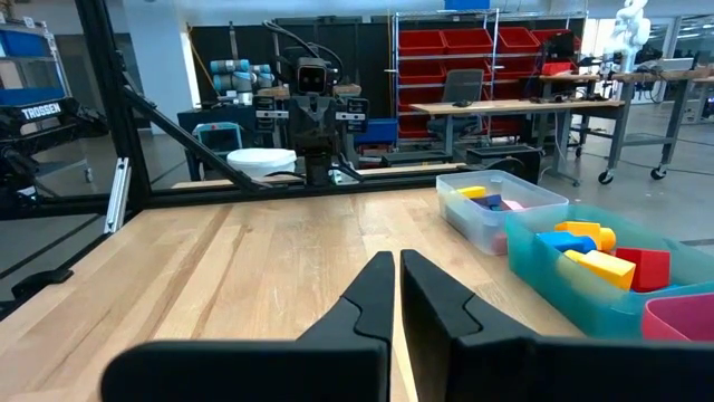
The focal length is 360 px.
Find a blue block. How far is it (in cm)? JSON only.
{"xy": [566, 241], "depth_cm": 37.7}
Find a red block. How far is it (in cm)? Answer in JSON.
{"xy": [650, 279], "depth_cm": 34.5}
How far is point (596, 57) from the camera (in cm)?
351.2
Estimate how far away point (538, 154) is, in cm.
254.6
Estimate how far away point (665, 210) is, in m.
2.767
